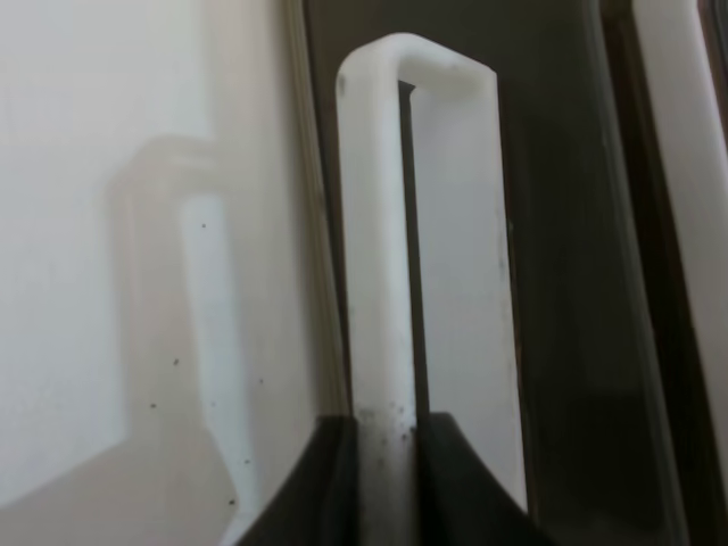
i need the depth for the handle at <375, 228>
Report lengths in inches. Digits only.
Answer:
4.3
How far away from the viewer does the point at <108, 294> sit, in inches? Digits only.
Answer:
5.4
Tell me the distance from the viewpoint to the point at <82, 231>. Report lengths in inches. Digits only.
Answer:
5.3
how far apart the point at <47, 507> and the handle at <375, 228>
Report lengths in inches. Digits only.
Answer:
3.1
